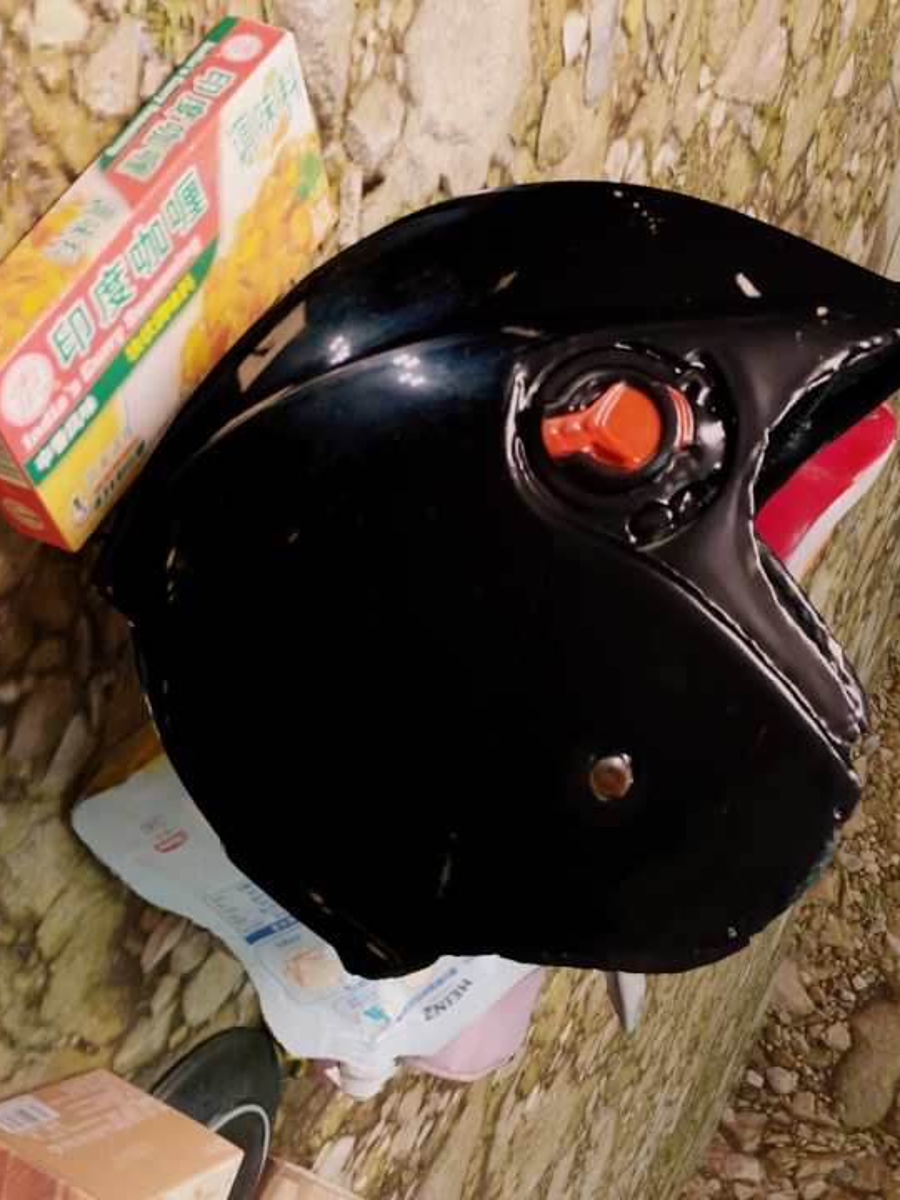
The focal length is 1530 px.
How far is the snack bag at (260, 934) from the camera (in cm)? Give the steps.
Edges: (75, 802), (499, 1065)
True span: about 19.4 cm
Span in the image = sqrt((499 - 75)^2 + (1065 - 802)^2) = 499 px
Distance from the camera = focal length * true span / span in the image = 1530 * 19.4 / 499 = 59.5 cm
